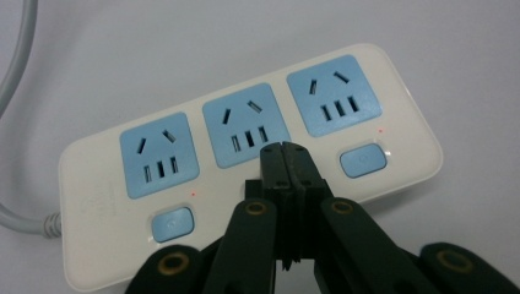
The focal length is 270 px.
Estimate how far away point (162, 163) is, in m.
0.119
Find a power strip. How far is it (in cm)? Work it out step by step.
Pixel: (153, 174)
Opposite edges: (63, 222), (415, 104)
Span in pixels = √((415 - 63)² + (222 - 104)²) = 371 px
Actual span ≈ 16.3 cm
Depth = focal length · actual span / span in pixels = 270 · 16.3 / 371 = 11.9 cm
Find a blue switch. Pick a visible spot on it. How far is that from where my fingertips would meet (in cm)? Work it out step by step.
Where the fingertips would meet: at (282, 164), depth ≈ 11.4 cm
Blue switch: at (363, 161), depth ≈ 11.0 cm
Ahead = object depth - fingertip depth = 11.0 - 11.4 = -0.4 cm
Right of the fingertips ≈ 3.3 cm
Down from the fingertips ≈ -0.2 cm
Distance = √(ahead² + right² + down²) = √((-0.4)² + 3.3² + (-0.2)²) = 3.3 cm
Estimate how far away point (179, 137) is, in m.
0.122
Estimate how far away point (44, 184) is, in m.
0.156
